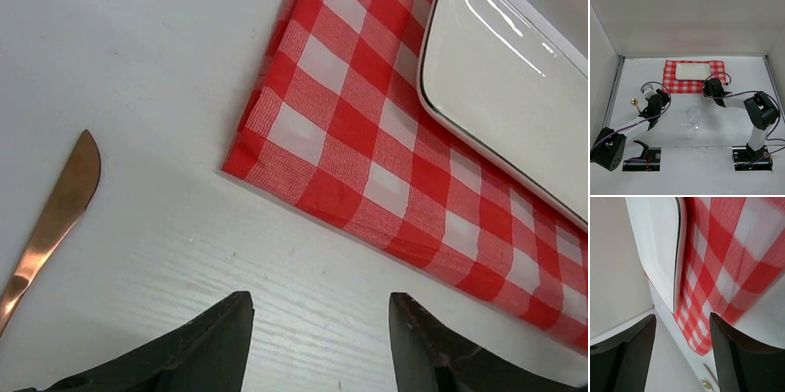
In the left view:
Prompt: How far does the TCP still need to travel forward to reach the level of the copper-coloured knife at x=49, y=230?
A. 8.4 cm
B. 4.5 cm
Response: B

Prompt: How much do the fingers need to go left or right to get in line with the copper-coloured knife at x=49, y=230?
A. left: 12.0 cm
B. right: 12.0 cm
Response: A

